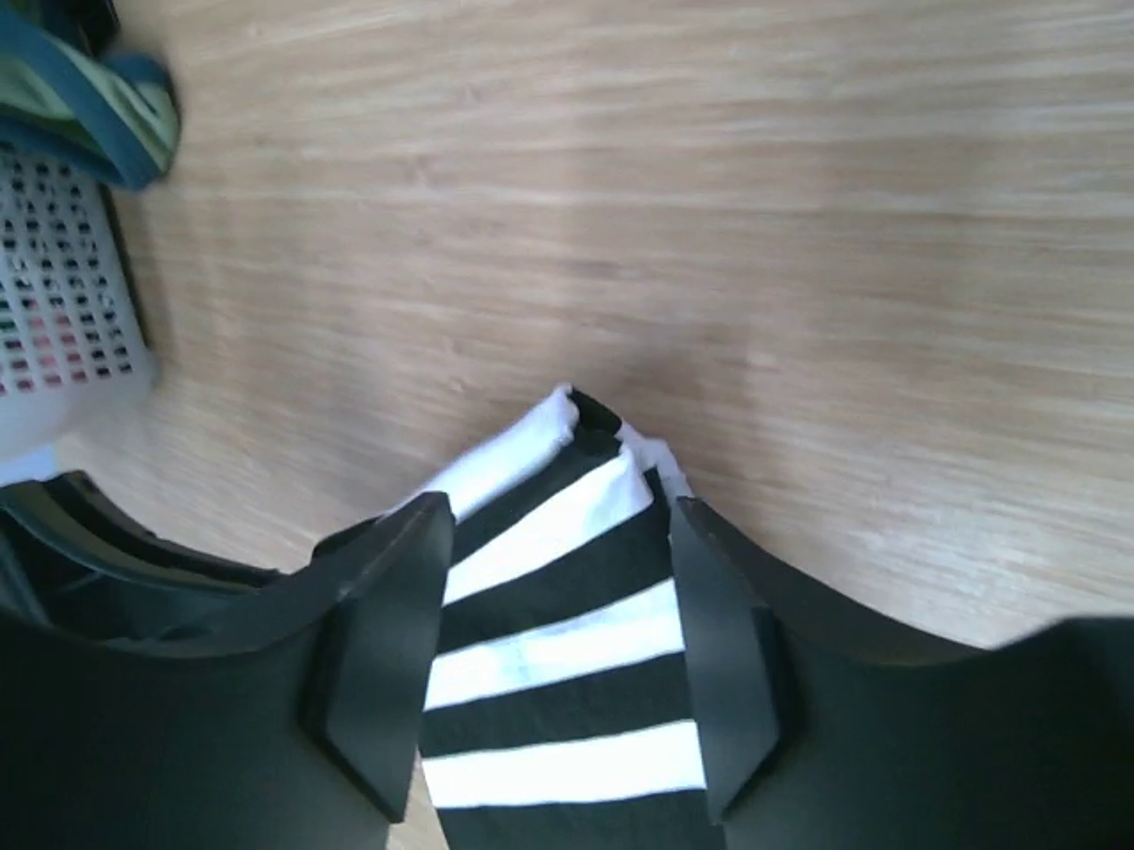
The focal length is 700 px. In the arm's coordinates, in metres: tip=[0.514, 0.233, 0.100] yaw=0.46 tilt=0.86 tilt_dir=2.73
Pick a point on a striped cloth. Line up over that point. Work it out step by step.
Striped cloth: pixel (560, 734)
Where the gripper would land: (717, 431)
Offset right in the picture ≈ -0.032 m
Offset up in the picture ≈ -0.100 m
Picture right, in the arm's axes = (cos(yaw), sin(yaw)) = (cos(0.46), sin(0.46)) = (0.896, 0.444)
Picture up, in the arm's axes = (-sin(yaw), cos(yaw)) = (-0.444, 0.896)
Move = offset right * picture right + offset up * picture up = -0.032 * (0.896, 0.444) + (-0.100) * (-0.444, 0.896) = (0.016, -0.104) m
Target = tip + move = (0.514, 0.233) + (0.016, -0.104) = (0.530, 0.129) m
Distance to move = sqrt(0.016^2 + (-0.104)^2) = 0.105 m
Lined up before the move (within 0.02 m)? 0.105 >= 0.02, so no
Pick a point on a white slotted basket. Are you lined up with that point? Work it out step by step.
White slotted basket: pixel (77, 358)
Where the gripper would land: (717, 431)
Offset right in the picture ≈ -0.361 m
Offset up in the picture ≈ -0.008 m (measured in the arm's xy plane; from this camera angle, the point appears above the landing spot)
Picture right, in the arm's axes = (cos(yaw), sin(yaw)) = (cos(0.46), sin(0.46)) = (0.896, 0.444)
Picture up, in the arm's axes = (-sin(yaw), cos(yaw)) = (-0.444, 0.896)
Move = offset right * picture right + offset up * picture up = -0.361 * (0.896, 0.444) + (-0.008) * (-0.444, 0.896) = (-0.320, -0.167) m
Target = tip + move = (0.514, 0.233) + (-0.320, -0.167) = (0.194, 0.066) m
Distance to move = sqrt((-0.320)^2 + (-0.167)^2) = 0.361 m
Lined up (within 0.02 m)? 0.361 >= 0.02, so no
